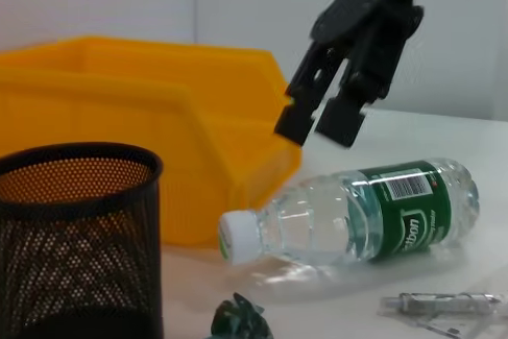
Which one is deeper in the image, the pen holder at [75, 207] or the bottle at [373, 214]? the bottle
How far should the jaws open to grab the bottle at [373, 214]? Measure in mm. 57 millimeters
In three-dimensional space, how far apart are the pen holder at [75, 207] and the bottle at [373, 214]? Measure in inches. 7.7 inches
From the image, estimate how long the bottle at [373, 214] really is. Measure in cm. 17.5 centimeters
